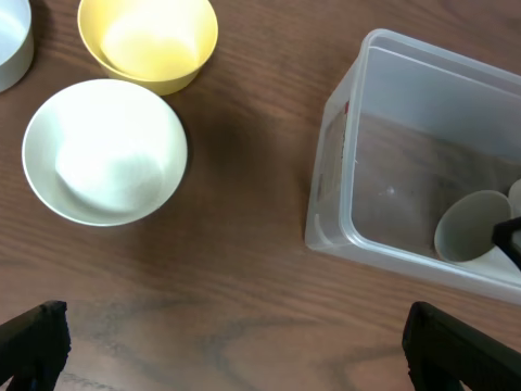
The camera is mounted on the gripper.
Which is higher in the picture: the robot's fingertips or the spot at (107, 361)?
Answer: the robot's fingertips
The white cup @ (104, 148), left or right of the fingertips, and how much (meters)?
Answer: 0.111 meters left
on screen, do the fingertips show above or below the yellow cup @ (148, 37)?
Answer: below
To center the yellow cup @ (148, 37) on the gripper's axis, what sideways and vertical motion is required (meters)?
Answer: 0.083 meters left, then 0.060 meters up
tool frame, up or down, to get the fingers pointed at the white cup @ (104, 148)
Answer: down
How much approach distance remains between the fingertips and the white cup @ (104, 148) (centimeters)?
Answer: 22.5 centimeters
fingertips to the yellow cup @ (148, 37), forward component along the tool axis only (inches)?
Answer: 12.4 inches
